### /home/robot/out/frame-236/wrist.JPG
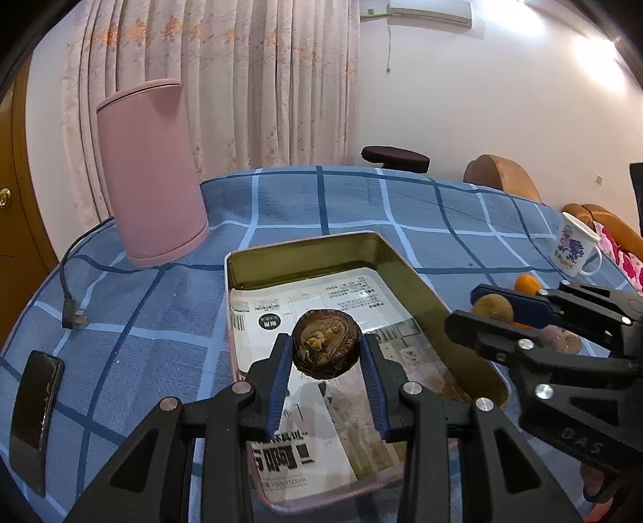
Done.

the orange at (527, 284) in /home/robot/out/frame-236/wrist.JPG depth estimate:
22.2 cm.
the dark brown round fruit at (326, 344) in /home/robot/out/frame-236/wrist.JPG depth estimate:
11.6 cm.
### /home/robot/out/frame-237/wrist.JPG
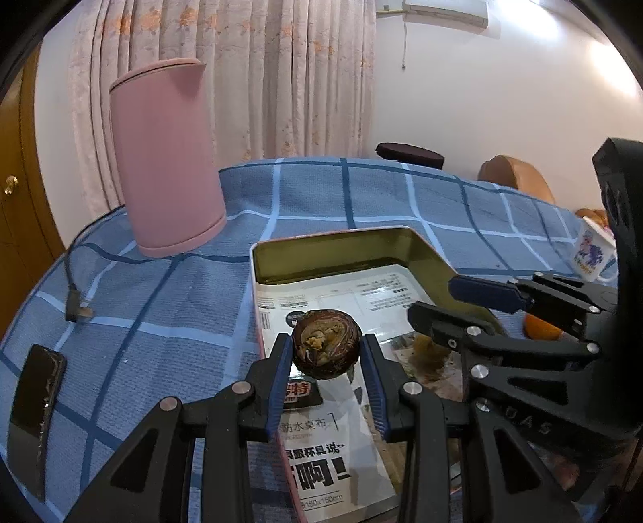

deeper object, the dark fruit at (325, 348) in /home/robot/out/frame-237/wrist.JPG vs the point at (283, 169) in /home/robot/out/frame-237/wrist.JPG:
The point at (283, 169) in /home/robot/out/frame-237/wrist.JPG.
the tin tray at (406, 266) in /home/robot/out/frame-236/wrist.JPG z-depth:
20.7 cm.
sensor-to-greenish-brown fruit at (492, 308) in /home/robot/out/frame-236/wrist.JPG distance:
10.6 cm.
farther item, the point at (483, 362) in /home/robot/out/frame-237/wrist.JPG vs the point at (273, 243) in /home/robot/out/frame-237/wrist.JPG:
The point at (273, 243) in /home/robot/out/frame-237/wrist.JPG.
